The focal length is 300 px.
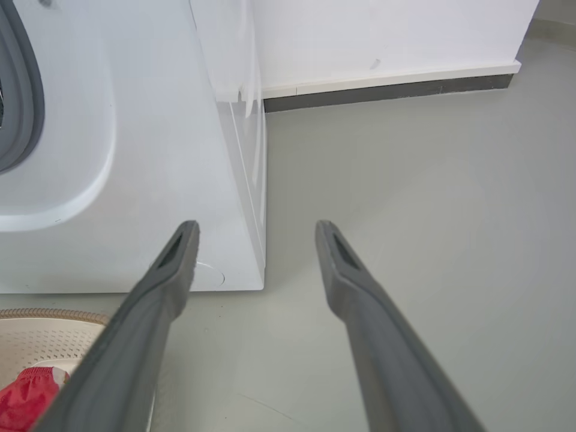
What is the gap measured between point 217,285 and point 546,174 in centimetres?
71.2

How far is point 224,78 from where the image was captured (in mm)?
257

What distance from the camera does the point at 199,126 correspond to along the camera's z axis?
23.4 centimetres

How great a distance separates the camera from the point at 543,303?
49.5cm

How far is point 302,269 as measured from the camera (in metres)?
0.552

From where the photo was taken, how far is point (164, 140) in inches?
9.52

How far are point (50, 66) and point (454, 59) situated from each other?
34.75 inches

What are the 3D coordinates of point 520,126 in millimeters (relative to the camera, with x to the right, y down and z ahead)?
(560, -218, 757)

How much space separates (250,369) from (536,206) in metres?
0.616

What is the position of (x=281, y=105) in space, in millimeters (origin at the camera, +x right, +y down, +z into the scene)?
(-20, -325, 860)

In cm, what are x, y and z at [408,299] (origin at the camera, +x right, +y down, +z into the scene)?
(19.7, 13.7, 51.0)

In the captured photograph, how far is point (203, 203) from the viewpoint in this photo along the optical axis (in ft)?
1.015

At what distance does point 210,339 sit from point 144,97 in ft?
1.309

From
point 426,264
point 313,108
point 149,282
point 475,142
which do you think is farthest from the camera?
point 313,108

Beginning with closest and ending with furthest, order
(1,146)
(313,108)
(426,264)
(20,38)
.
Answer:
(20,38)
(1,146)
(426,264)
(313,108)

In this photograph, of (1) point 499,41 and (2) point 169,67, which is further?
(1) point 499,41

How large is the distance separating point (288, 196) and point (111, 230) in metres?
0.394

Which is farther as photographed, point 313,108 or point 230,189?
point 313,108

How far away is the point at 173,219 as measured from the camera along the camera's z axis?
1.081 ft

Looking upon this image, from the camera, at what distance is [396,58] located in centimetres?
77.5

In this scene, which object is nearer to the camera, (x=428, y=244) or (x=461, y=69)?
(x=428, y=244)

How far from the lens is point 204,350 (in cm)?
46.7

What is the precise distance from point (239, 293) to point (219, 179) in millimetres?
300
